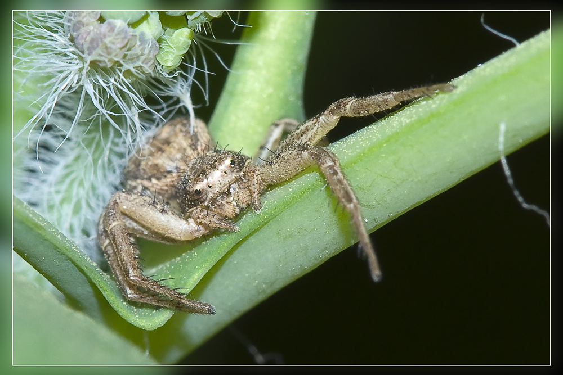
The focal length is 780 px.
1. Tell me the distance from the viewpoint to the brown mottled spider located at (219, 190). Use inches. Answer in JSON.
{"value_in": 1.1}
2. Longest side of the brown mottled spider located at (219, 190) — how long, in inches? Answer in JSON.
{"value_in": 0.6}
